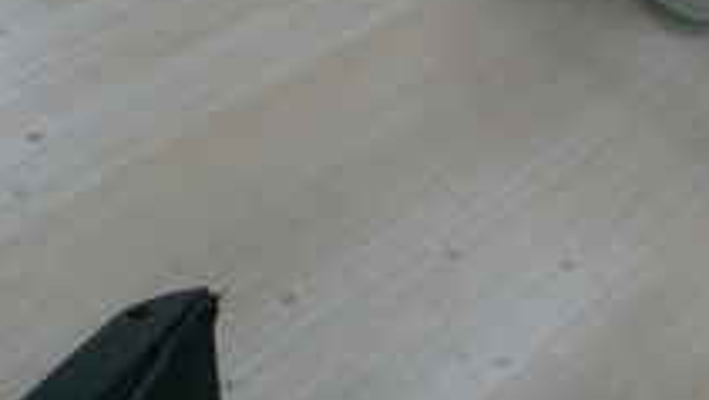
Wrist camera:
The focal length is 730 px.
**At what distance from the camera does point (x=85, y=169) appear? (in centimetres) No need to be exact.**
Roughly 15 cm.

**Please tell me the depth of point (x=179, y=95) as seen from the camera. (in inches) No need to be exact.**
Roughly 6 in.

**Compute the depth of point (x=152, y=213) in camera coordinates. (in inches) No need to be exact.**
Roughly 6 in.

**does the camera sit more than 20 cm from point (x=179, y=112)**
No.

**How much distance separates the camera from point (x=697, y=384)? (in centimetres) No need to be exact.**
Roughly 12 cm.

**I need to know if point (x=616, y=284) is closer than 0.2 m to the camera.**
Yes.

